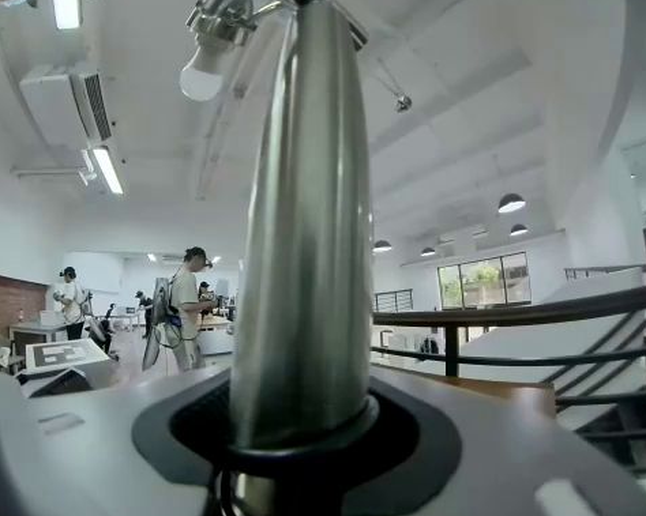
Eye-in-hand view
What's the range from the camera to the spot at pixel (139, 170) (metres)?
2.50 m
Depth of the spot at pixel (209, 108) from the viewer (metres)?
1.90 m
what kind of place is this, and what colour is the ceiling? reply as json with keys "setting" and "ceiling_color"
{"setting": "large indoor workspace", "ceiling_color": "white"}
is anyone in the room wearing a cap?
yes, the person with the backpack is
Please report the distance between the lens and the spot at pixel (132, 142). Give it in metres.
1.93 m
camera to the tapered stem seen at (304, 219) distance pls
Give it in metres.
0.07 m
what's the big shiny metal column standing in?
a black rounded base
